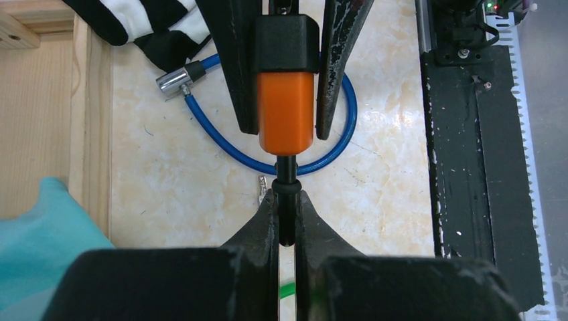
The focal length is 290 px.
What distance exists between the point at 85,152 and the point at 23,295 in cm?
15.1

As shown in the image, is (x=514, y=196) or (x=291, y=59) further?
(x=514, y=196)

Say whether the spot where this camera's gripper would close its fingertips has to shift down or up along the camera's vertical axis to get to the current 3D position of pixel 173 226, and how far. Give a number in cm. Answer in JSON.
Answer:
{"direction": "down", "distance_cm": 6.2}

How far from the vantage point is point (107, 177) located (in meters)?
0.358

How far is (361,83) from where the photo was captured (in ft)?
1.263

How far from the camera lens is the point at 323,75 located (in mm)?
99

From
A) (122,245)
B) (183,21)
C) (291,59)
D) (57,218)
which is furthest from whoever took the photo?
(183,21)

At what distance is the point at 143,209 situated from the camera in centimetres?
35.9

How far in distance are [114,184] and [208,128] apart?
13.9 cm

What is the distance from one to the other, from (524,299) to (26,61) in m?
0.696

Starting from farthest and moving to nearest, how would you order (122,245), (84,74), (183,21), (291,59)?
(183,21), (122,245), (84,74), (291,59)

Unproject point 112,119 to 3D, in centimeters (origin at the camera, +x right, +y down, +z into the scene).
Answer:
(-23.1, -5.4, 37.6)

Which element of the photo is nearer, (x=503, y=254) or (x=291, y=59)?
(x=291, y=59)

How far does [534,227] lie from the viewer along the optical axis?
1.155 feet

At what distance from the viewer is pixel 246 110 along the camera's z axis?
109mm

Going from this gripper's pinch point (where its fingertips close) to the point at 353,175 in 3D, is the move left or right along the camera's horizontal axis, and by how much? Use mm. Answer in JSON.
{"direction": "right", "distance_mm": 82}

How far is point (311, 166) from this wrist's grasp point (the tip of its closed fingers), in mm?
211

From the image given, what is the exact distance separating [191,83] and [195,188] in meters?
0.136

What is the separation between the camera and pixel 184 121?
376mm

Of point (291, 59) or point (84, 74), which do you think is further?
point (84, 74)

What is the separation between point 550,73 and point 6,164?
0.717 meters

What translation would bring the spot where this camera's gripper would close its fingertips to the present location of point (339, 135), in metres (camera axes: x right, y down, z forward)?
(0.065, -0.052, 0.225)

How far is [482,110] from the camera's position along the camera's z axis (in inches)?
14.70

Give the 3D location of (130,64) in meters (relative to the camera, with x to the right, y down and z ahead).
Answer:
(-0.213, -0.130, 0.388)

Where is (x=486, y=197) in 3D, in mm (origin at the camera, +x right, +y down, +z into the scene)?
(248, 47, 360)

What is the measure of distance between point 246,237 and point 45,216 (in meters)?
0.314

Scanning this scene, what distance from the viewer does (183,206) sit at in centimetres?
36.0
